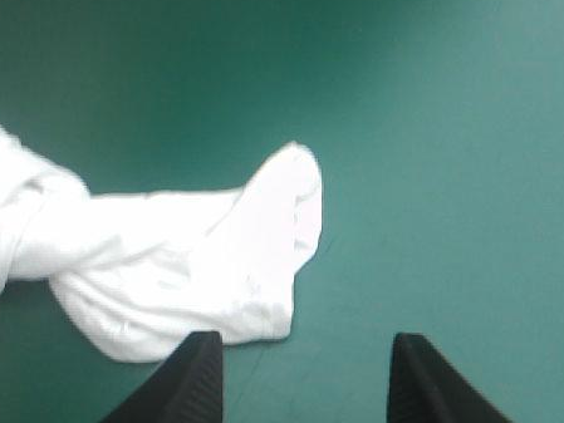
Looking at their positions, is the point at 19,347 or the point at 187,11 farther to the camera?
the point at 187,11

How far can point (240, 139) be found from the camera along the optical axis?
451 mm

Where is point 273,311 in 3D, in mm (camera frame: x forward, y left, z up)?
(385, 5, -62)

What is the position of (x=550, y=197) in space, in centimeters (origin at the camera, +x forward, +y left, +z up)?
(42.3, -18.4, 0.9)

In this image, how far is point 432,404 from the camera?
0.296ft

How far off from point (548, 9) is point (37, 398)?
46.8cm

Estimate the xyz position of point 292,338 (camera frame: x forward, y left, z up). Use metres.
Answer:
(0.388, -0.006, -0.080)

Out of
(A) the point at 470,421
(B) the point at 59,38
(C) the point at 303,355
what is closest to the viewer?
(A) the point at 470,421

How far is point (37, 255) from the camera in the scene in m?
0.41

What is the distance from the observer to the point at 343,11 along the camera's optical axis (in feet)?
1.64

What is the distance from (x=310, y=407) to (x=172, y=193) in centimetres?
16.7

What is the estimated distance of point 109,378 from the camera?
38.3 centimetres

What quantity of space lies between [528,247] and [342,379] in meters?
0.15

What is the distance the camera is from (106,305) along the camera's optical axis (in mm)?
395

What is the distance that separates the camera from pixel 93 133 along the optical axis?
454 millimetres

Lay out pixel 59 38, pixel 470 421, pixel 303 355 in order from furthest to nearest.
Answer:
1. pixel 59 38
2. pixel 303 355
3. pixel 470 421

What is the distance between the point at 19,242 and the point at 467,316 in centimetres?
29.4

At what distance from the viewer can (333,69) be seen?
475 mm

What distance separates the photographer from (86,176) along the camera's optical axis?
1.441ft

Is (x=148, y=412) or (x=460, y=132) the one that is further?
(x=460, y=132)

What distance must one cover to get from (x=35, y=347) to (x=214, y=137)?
7.19 inches

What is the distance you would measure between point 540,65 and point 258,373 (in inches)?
12.30
